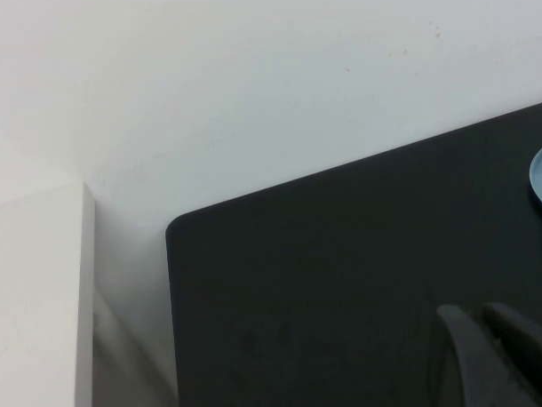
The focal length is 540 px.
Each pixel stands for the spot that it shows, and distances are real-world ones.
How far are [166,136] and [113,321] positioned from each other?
11.71 inches

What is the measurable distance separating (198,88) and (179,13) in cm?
8.4

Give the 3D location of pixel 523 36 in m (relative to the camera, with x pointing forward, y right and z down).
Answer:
(0.674, 0.311, -0.205)

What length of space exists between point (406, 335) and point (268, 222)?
22.1 centimetres

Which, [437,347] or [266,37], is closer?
[437,347]

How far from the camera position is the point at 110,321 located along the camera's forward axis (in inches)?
29.59

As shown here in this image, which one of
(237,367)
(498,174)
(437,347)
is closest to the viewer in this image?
(437,347)

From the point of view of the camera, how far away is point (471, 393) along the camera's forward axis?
3.17 inches

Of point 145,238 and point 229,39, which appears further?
point 145,238

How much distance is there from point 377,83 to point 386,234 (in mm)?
185

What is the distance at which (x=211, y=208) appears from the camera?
2.292 ft

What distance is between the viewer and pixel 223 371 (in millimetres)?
520

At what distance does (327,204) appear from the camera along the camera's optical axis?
26.07 inches

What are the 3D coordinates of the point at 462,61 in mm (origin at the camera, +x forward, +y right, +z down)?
(672, 235, -174)

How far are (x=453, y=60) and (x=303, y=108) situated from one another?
0.20 metres

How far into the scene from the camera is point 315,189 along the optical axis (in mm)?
687

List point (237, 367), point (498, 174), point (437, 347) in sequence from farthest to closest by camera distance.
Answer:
point (498, 174) > point (237, 367) > point (437, 347)

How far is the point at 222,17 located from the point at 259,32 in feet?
0.14

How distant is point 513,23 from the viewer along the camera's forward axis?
65.8cm

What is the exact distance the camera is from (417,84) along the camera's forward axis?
0.67 metres

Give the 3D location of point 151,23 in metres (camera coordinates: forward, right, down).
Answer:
(0.541, -0.119, -0.179)

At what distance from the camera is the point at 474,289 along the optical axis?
53.4 centimetres

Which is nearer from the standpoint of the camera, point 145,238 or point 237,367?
point 237,367
